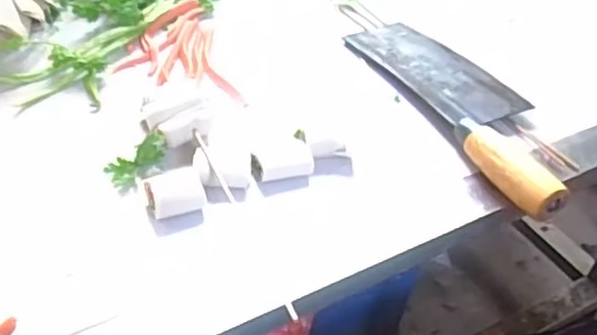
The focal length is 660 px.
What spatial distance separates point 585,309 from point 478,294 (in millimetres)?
207

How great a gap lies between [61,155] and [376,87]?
0.857 feet

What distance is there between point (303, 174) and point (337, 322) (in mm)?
467

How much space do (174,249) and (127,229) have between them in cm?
3.5

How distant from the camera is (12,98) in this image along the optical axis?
1.725 ft

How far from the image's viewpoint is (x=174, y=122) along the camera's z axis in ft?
1.574

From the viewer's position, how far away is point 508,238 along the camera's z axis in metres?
1.116

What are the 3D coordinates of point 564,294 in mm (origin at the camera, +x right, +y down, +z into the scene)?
(364, 174, 897)

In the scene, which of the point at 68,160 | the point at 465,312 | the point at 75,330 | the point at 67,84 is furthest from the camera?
the point at 465,312

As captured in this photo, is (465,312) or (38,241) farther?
(465,312)

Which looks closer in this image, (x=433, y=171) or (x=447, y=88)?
(x=433, y=171)

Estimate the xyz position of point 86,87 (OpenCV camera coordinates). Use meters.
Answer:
(-0.173, -0.065, 0.538)

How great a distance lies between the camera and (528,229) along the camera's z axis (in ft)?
3.114

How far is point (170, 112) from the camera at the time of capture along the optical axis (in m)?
0.484

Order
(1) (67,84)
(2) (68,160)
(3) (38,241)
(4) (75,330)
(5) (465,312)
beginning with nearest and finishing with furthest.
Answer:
(4) (75,330)
(3) (38,241)
(2) (68,160)
(1) (67,84)
(5) (465,312)

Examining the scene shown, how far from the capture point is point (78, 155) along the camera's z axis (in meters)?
0.480

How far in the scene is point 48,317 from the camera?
0.378 meters

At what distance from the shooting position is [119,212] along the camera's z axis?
0.443 meters

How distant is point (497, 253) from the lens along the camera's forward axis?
3.674 feet

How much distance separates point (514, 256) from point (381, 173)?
703 mm

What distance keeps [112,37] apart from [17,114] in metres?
0.115

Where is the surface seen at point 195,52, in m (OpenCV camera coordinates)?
(-0.090, -0.101, 0.581)

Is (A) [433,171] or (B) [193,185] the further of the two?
(A) [433,171]
